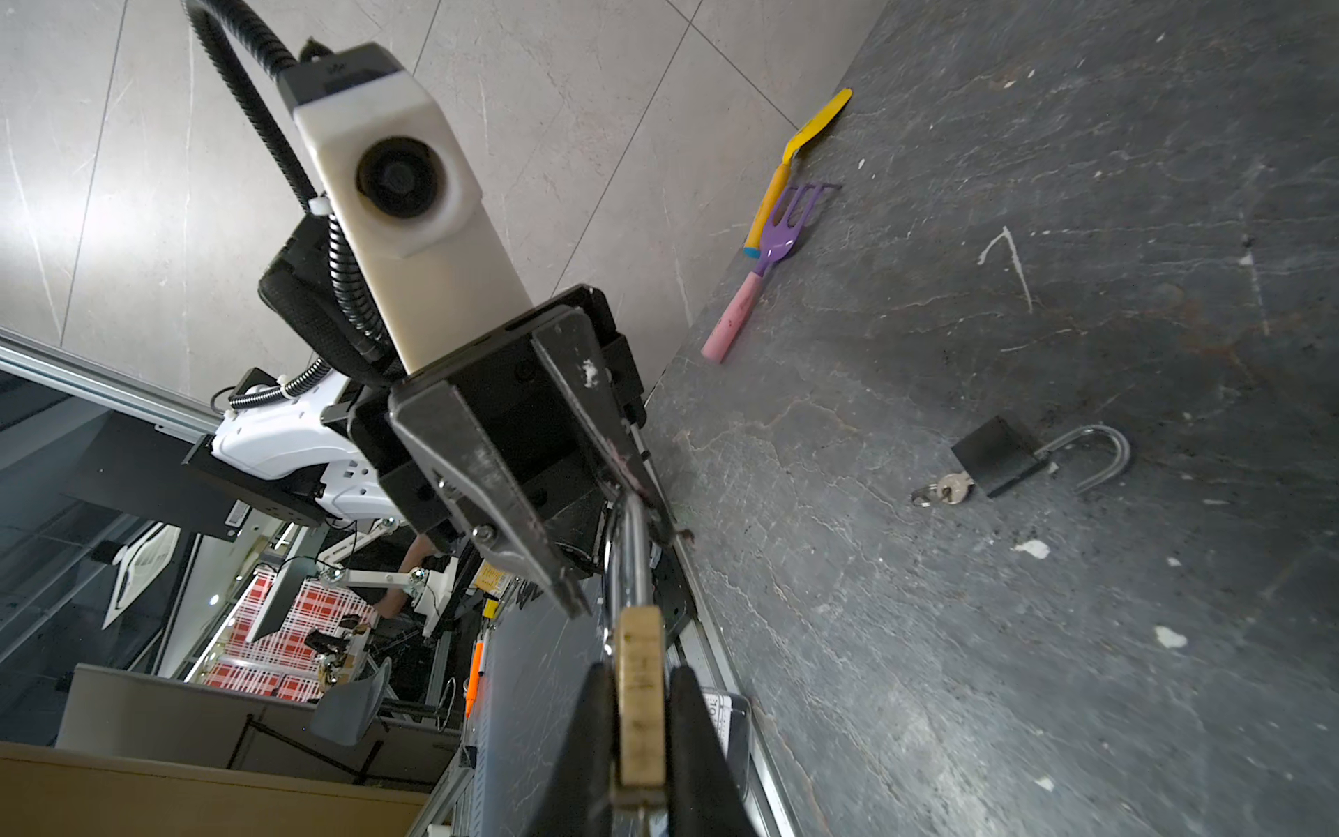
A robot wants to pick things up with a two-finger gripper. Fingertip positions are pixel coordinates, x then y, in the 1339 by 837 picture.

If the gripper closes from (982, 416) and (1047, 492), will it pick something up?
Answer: Yes

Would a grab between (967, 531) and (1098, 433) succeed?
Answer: No

